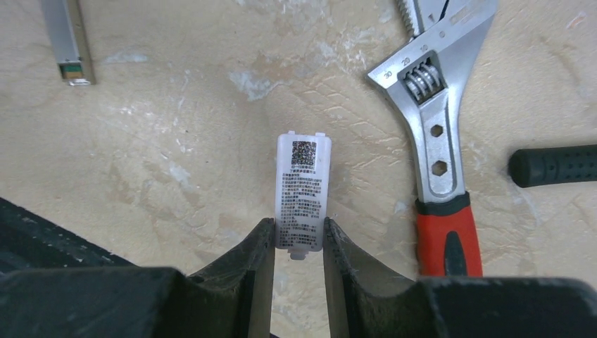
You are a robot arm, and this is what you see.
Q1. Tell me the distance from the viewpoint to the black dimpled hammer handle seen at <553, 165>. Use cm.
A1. Maybe 15.7 centimeters.

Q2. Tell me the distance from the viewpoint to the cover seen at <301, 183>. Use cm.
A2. Maybe 13.9 centimeters.

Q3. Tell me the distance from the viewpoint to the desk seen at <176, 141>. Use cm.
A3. Maybe 17.7 centimeters.

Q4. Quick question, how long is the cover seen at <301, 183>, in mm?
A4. Estimated 61 millimeters.

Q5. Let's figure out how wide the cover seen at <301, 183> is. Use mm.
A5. Around 24 millimeters across.

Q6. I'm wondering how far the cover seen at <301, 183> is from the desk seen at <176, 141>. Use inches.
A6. My estimate is 3.4 inches.

